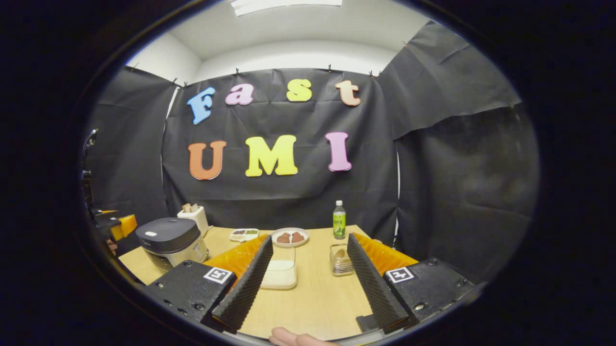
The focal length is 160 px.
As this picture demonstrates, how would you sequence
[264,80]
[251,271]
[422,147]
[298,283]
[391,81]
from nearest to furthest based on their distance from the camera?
[251,271], [298,283], [422,147], [391,81], [264,80]

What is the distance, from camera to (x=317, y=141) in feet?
3.460

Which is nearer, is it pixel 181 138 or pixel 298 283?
pixel 298 283

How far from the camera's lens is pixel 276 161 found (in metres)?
1.032

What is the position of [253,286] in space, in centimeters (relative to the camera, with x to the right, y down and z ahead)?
(-3.6, 8.3, 7.4)

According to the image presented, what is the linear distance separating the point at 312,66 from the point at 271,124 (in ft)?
2.427

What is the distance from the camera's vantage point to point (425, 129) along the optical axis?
652mm

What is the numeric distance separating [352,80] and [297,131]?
29.14 inches

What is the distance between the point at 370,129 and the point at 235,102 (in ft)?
3.444

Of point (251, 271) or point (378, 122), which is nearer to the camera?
point (251, 271)

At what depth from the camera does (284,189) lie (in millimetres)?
1023

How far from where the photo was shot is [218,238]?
67.2 centimetres

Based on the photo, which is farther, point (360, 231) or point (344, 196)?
point (344, 196)

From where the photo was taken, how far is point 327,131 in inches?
41.57

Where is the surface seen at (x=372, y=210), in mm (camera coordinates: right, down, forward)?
(460, 275, 1026)

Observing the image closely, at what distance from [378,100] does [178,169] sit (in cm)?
168.0

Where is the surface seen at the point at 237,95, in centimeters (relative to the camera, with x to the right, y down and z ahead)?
(-54.4, -70.1, 95.3)

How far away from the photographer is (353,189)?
1.047 m

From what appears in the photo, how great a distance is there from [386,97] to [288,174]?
1046 millimetres

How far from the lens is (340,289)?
327 mm

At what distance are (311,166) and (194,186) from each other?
857 millimetres

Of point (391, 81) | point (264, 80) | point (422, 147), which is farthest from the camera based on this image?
point (264, 80)

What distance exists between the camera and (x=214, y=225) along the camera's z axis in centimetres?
92.6
